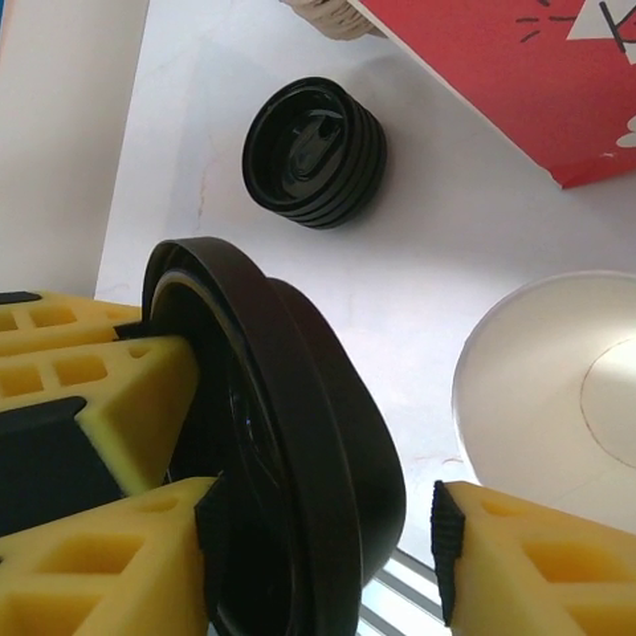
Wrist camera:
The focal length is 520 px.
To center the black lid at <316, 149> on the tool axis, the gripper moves 0.9 centimeters to the left and 1.7 centimeters up.
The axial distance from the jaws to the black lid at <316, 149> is 28.9 centimeters.
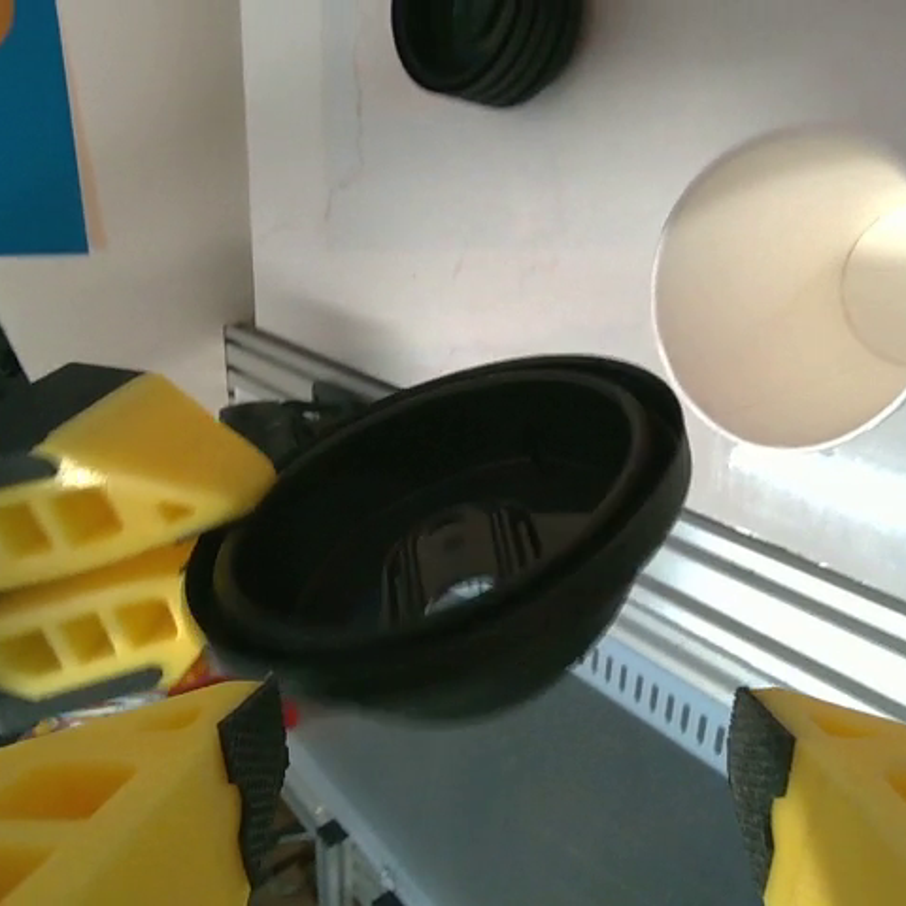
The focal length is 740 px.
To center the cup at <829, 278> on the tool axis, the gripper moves 12.9 centimeters to the right and 0.2 centimeters up.
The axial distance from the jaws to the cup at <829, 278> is 22.6 centimeters.
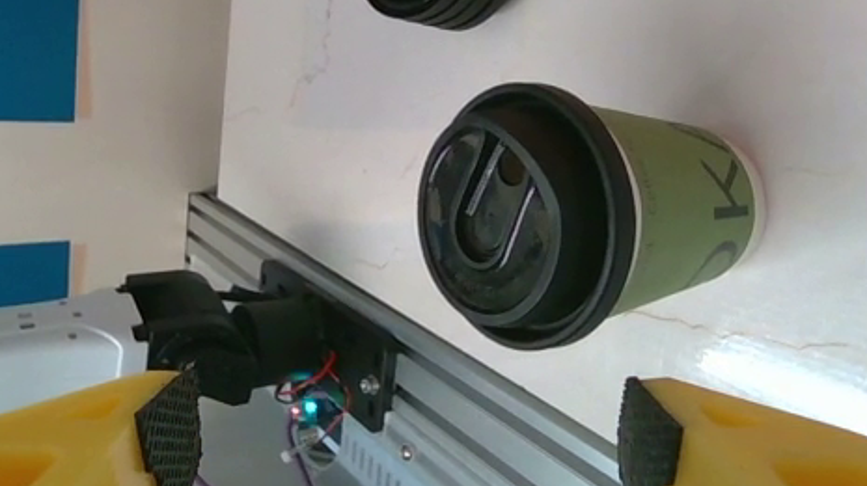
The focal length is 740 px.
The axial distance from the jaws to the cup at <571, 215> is 11.2 centimeters.
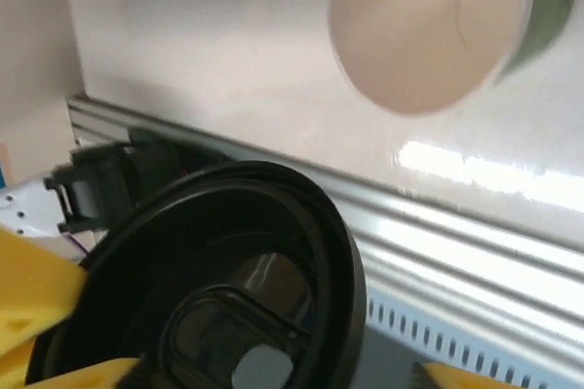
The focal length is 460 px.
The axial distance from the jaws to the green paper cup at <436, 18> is 21.9 centimeters.
